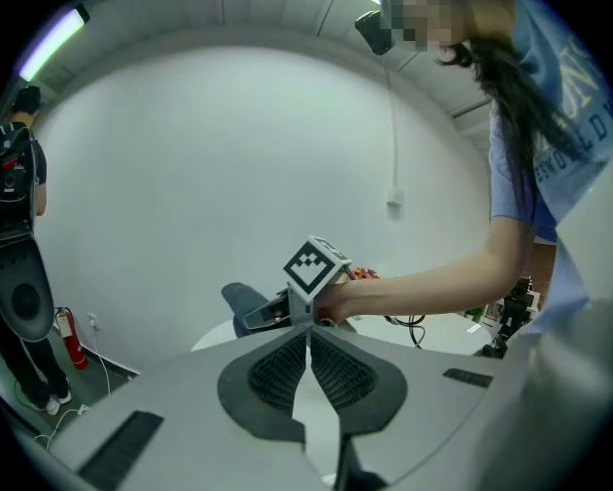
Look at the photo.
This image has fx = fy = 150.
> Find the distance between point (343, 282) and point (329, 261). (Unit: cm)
4.6
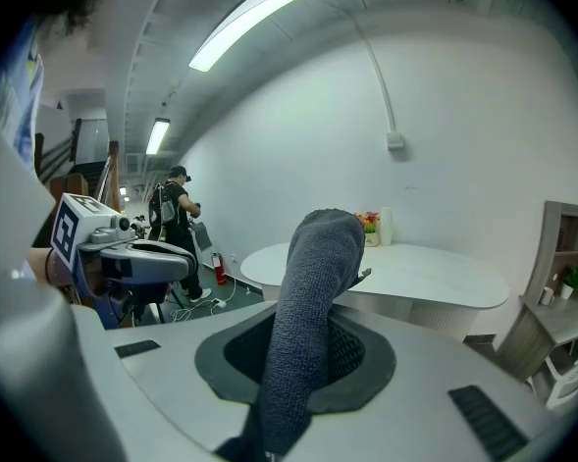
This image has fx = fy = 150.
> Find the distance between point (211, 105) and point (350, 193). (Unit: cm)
225.4
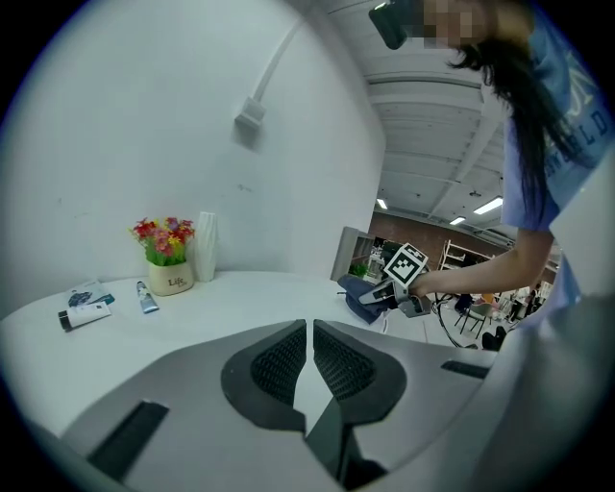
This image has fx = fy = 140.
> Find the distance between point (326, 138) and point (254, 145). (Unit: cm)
49.9
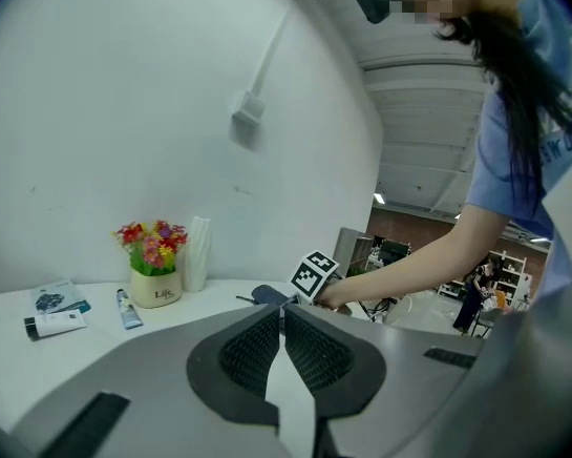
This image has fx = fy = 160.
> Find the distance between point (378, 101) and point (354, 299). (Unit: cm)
212.7
